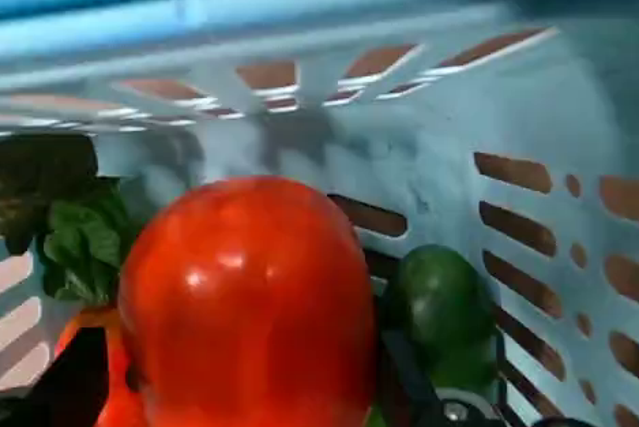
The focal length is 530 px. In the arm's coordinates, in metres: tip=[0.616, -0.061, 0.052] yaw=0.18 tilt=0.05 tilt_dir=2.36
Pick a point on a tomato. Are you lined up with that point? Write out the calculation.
Tomato: at (247, 292)
Spot straight below the gripper: (245, 340)
Error right in the image ≈ 0.003 m
Error up in the image ≈ 0.025 m
Image right, in the arm's axes = (cos(yaw), sin(yaw)) = (cos(0.18), sin(0.18)) = (0.984, 0.179)
Image up, in the arm's axes = (-sin(yaw), cos(yaw)) = (-0.179, 0.984)
Move = error right × image right + error up × image up = 0.003 × (0.984, 0.179) + 0.025 × (-0.179, 0.984) = (-0.002, 0.025) m
Goal = tip + move = (0.616, -0.061) + (-0.002, 0.025) = (0.614, -0.036) m
Length of the move = √((-0.002)² + 0.025²) = 0.025 m
Lined up (within 0.02 m)? 0.025 ≥ 0.02, so no
